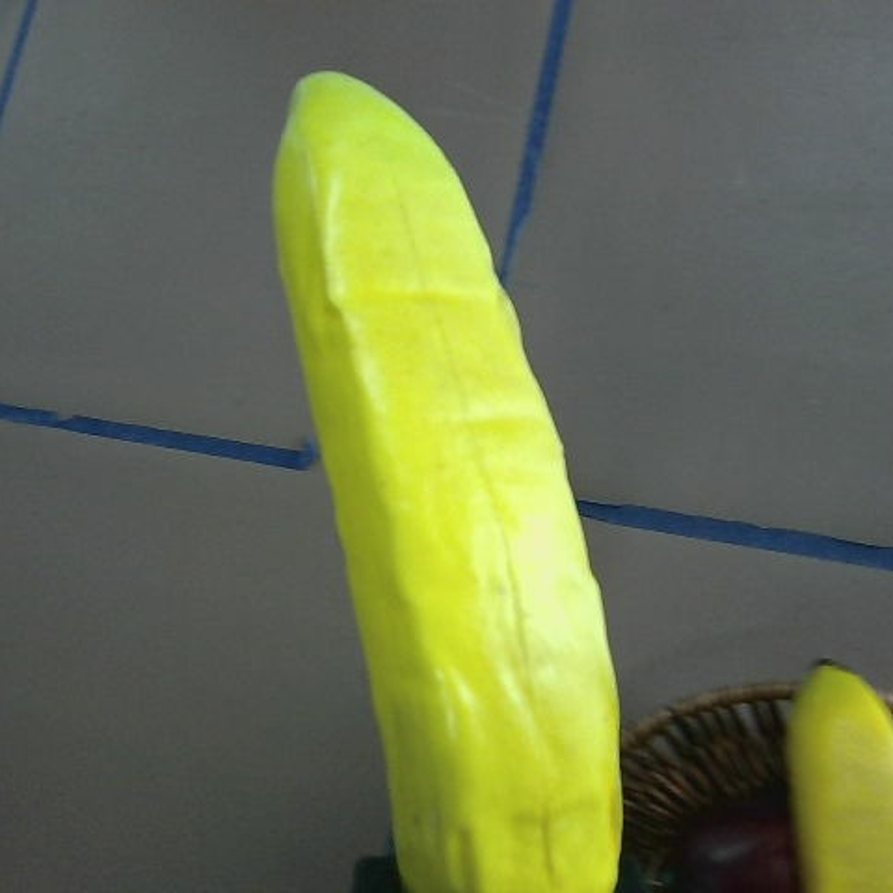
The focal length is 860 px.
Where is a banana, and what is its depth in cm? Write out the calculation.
Position in the image: (458, 521)
Edges: (335, 508), (561, 463)
Span in pixels = √((561 − 335)² + (508 − 463)²) = 230 px
True span ≈ 4.0 cm
Depth = focal length × true span ÷ span in pixels = 860 × 4.0 ÷ 230 = 15.0 cm
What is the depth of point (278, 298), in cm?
49.0
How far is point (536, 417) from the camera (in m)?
0.151
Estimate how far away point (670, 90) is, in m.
0.431
